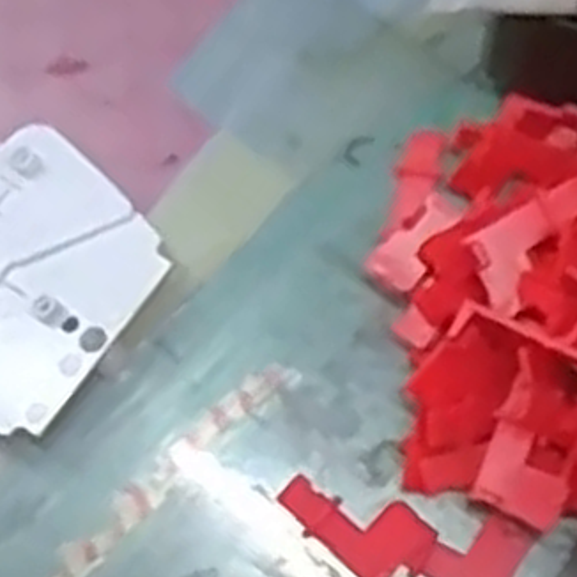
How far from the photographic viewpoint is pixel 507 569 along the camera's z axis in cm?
34.0

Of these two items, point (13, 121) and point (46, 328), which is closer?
point (46, 328)

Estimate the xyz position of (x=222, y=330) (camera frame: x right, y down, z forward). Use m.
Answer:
(-0.018, 0.011, 0.357)

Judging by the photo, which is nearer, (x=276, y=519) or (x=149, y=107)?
(x=276, y=519)

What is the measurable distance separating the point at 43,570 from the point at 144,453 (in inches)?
1.58

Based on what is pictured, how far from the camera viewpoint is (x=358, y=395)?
1.157ft

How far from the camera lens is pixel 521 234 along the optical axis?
330 mm

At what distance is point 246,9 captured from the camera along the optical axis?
389 millimetres

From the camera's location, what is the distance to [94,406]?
350 millimetres

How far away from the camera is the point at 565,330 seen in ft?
1.057

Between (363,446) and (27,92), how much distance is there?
0.457 ft

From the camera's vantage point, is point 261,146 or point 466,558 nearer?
point 466,558

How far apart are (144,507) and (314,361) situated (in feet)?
0.196

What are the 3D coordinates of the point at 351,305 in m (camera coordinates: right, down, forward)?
(0.017, 0.005, 0.360)

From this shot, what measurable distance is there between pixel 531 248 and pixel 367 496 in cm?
7.8

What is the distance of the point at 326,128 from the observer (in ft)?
1.234

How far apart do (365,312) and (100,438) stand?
7.9 centimetres

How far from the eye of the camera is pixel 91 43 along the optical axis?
38.5cm

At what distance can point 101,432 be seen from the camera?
0.350 meters

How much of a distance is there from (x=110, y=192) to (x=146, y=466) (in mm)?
74

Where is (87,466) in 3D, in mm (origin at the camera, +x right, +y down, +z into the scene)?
(-53, 47, 348)
